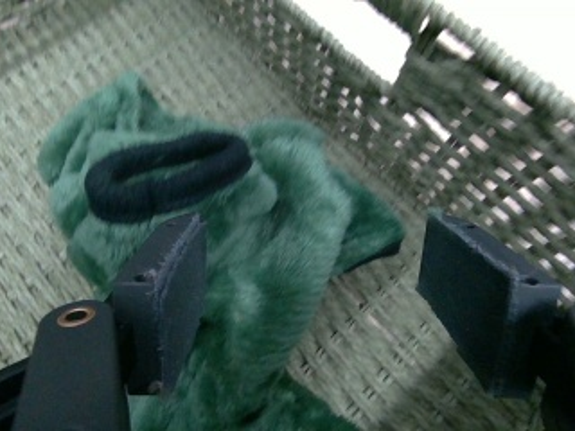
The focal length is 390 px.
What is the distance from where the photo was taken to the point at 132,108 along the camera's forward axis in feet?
0.664

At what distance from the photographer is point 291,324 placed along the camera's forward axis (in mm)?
142

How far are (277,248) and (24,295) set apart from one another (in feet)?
0.491

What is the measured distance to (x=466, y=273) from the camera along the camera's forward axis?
0.278 feet

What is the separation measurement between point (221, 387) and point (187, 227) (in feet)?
0.255

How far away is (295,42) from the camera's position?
202 mm

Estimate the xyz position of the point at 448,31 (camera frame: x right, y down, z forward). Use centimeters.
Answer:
(5.2, -6.0, 12.7)

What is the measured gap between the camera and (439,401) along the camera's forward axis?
192 millimetres

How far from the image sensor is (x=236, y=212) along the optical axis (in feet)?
0.491

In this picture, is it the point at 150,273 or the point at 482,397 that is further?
the point at 482,397

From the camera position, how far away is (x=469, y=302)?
83 millimetres

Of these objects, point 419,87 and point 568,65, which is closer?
point 419,87

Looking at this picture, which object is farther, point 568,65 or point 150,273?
point 568,65

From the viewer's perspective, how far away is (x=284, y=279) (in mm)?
145

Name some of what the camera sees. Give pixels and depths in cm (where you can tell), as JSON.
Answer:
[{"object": "green fuzzy cloth", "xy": [277, 243], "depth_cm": 15.1}, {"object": "black band", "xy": [169, 171]}]

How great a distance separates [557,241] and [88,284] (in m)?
0.221

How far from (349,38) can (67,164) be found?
19.2cm

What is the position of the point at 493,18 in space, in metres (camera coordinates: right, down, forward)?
(0.142, -0.136, 0.270)
